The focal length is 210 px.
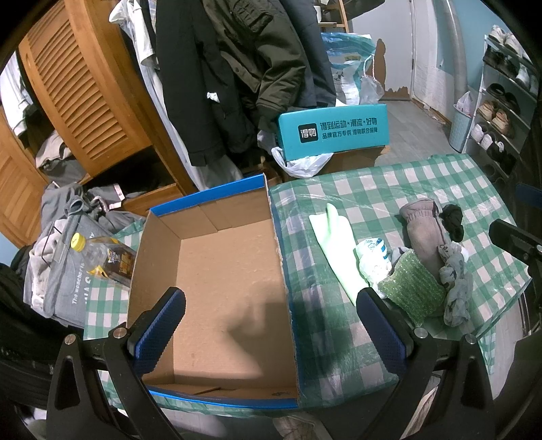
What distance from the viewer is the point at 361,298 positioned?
9.8cm

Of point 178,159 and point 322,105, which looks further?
point 178,159

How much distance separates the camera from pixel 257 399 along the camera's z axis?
169mm

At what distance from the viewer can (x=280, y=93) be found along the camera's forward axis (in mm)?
445

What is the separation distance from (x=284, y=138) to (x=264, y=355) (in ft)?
1.647

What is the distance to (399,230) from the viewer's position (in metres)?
0.341

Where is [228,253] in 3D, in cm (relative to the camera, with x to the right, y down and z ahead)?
(-7.7, 4.7, 37.8)

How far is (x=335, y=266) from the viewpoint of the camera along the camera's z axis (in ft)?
1.011

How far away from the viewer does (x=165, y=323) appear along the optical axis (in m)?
0.079

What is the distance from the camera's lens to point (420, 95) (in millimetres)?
1170

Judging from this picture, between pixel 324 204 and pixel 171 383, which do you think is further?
pixel 324 204

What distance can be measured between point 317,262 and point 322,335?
115 millimetres

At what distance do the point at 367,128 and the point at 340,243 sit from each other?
408 mm

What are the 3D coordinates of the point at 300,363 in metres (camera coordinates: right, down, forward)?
(0.043, 0.190, 0.244)

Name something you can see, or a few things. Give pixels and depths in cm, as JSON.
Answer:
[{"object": "open cardboard box", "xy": [217, 271], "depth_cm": 36.4}]

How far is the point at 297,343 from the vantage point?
0.859 ft

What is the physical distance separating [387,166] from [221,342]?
48.3 centimetres

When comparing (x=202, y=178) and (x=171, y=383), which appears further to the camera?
(x=202, y=178)
